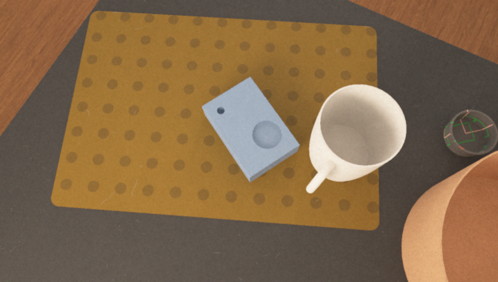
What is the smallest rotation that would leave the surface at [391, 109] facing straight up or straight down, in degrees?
About 90 degrees
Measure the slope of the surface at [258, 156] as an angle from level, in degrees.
About 0 degrees
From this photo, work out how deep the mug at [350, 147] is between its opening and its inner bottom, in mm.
About 114mm
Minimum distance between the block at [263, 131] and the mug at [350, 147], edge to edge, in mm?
About 12mm
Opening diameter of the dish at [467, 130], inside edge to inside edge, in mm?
About 55mm
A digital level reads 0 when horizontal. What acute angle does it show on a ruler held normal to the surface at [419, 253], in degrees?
About 4 degrees
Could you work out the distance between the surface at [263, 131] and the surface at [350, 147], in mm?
About 120mm
